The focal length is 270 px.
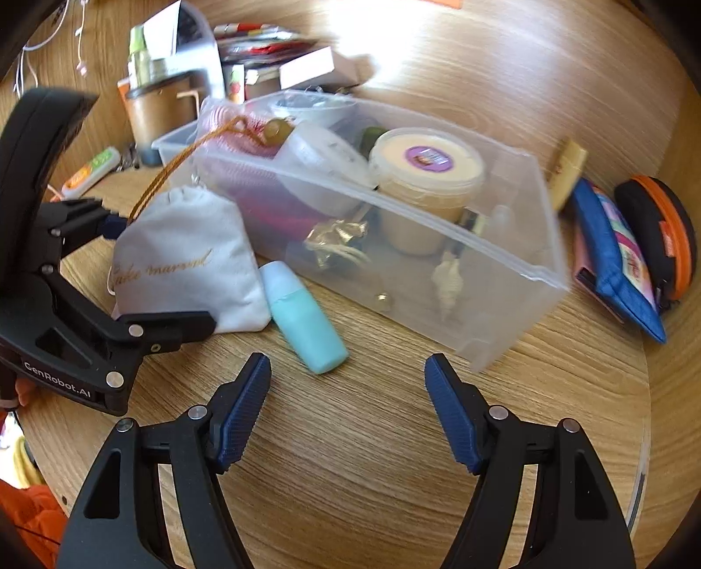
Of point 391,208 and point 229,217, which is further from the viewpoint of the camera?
point 229,217

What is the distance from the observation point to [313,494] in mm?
95

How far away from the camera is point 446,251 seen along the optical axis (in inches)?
3.75

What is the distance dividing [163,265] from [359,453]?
0.13 m

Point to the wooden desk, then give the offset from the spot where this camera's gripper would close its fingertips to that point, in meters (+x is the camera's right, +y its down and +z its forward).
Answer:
[351,460], offset (0.001, 0.040, -0.023)

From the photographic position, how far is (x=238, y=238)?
13.4cm

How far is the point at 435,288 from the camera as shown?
11.4 cm

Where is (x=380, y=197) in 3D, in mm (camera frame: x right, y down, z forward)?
(13, -35, 97)

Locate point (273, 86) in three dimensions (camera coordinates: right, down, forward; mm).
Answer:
(-90, -255, 257)

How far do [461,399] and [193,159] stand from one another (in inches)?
7.12

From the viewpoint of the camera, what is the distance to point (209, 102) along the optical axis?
13.1 cm

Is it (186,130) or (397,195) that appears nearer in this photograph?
(397,195)

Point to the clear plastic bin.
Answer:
[504, 280]

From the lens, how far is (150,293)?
116mm

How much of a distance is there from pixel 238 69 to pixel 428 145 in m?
0.26

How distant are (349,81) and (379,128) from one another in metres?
0.14

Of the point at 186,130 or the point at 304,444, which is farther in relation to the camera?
the point at 186,130

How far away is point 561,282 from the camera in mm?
76

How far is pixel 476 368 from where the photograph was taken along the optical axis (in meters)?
0.13
